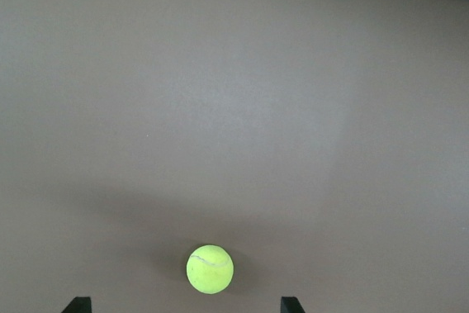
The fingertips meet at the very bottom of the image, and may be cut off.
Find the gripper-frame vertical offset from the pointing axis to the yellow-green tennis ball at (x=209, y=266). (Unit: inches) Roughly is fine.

down 4

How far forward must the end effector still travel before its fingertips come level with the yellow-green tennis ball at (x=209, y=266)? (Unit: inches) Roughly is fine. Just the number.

12

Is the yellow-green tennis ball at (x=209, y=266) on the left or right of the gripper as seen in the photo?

right

